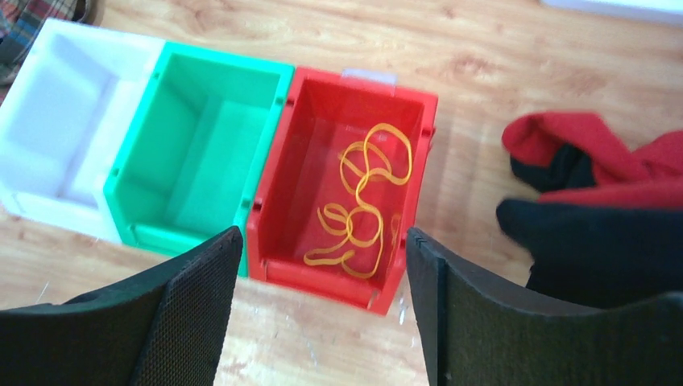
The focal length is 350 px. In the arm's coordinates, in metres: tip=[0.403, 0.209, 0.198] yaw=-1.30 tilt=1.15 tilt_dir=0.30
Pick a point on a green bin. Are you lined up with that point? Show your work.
Green bin: pixel (181, 185)
Spot straight below the gripper: (342, 265)
Offset right in the image ~ -0.164 m
Offset up in the image ~ 0.080 m
Image right, in the arm's axes = (cos(yaw), sin(yaw)) = (cos(-1.30), sin(-1.30)) = (0.267, -0.964)
Image up, in the arm's axes = (-sin(yaw), cos(yaw)) = (0.964, 0.267)
Move = offset right * image right + offset up * image up = -0.164 * (0.267, -0.964) + 0.080 * (0.964, 0.267) = (0.033, 0.179) m
Target = tip + move = (0.403, 0.209) + (0.033, 0.179) = (0.436, 0.388) m
Distance to move = sqrt(0.033**2 + 0.179**2) = 0.182 m
Lined up (within 0.02 m)? 0.182 >= 0.02, so no
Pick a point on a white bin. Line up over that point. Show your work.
White bin: pixel (67, 108)
Spot straight below the gripper: (342, 265)
Offset right in the image ~ -0.277 m
Offset up in the image ~ 0.153 m
Image right, in the arm's axes = (cos(yaw), sin(yaw)) = (cos(-1.30), sin(-1.30)) = (0.267, -0.964)
Image up, in the arm's axes = (-sin(yaw), cos(yaw)) = (0.964, 0.267)
Move = offset right * image right + offset up * image up = -0.277 * (0.267, -0.964) + 0.153 * (0.964, 0.267) = (0.074, 0.308) m
Target = tip + move = (0.403, 0.209) + (0.074, 0.308) = (0.477, 0.517) m
Distance to move = sqrt(0.074**2 + 0.308**2) = 0.317 m
Lined up before the move (within 0.02 m)? 0.317 >= 0.02, so no
